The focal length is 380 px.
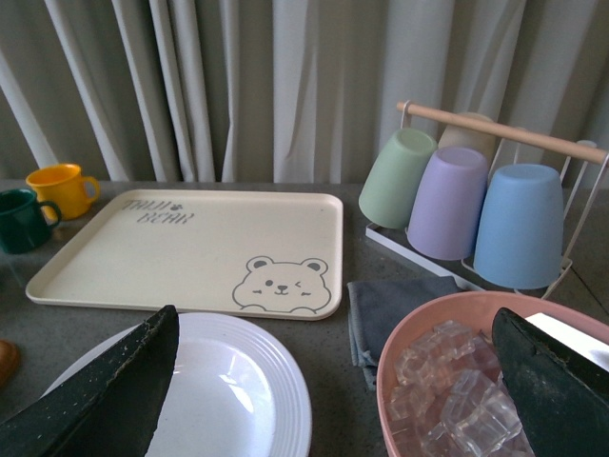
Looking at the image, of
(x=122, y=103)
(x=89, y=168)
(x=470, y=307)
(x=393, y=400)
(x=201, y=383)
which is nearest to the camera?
(x=393, y=400)

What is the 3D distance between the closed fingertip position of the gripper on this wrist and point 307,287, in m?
0.349

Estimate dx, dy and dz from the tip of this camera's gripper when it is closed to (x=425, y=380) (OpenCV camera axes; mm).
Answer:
(77, 81, 165)

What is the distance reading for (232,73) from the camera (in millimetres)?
568

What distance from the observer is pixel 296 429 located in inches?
11.04

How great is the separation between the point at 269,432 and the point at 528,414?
247 mm

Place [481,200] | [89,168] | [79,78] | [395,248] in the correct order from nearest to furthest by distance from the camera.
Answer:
[481,200] < [395,248] < [79,78] < [89,168]

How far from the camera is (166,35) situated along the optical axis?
54.6 cm

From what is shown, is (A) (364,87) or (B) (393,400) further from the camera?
(A) (364,87)

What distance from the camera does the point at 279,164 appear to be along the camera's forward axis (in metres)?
0.655

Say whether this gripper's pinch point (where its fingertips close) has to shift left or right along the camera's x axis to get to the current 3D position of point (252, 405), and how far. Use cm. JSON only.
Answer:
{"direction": "left", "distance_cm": 5.1}

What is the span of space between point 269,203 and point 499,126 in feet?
1.130

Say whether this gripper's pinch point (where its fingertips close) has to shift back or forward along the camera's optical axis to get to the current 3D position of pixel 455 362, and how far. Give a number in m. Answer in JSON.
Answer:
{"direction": "forward", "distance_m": 0.181}

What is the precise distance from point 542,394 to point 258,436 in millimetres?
263

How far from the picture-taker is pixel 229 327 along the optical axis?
359 millimetres

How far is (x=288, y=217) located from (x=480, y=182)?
291 mm

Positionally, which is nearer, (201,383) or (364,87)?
(201,383)

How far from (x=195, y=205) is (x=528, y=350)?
58.3 cm

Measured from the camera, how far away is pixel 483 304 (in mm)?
299

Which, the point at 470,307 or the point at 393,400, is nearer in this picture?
the point at 393,400

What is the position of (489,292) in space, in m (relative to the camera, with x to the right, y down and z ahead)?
(0.146, 0.047, 0.297)

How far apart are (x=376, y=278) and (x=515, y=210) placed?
0.576 feet

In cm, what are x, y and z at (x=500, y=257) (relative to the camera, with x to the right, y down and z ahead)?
(18.6, 2.4, 35.9)

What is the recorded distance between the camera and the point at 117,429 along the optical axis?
0.239 feet

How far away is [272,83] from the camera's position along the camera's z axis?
59.6cm

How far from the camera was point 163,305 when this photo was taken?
0.431 meters

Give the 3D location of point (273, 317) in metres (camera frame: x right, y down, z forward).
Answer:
(-0.033, 0.091, 0.408)
